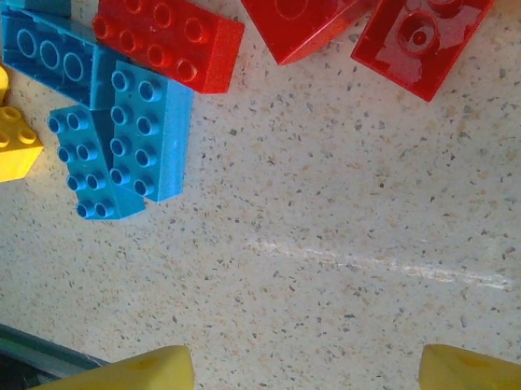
Swiping the blue brick at pixel (84, 130) toward the gripper: right or left, from the camera's view? -> Right.
Would pushing the blue brick at pixel (84, 130) toward the gripper mean moving it rightward in the camera's view? -> Yes.
To get the red lego at pixel (414, 39) more centred, should the arm rotate the camera a bit right? -> Yes.
To bring the camera into contact with one of the blue brick at pixel (84, 130) or the red lego at pixel (414, 39), which needs less travel? -> The red lego.
